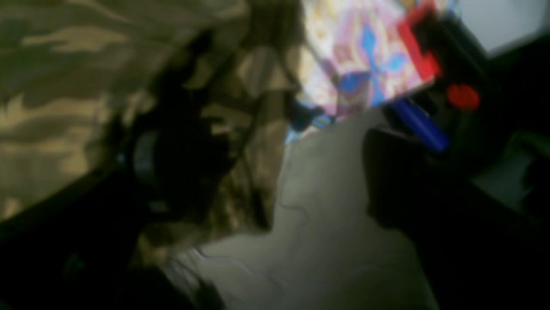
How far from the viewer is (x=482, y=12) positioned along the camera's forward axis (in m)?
0.179

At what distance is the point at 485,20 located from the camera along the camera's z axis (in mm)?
182

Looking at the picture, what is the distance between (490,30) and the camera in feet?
0.607

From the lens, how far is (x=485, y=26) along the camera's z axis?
0.183 metres
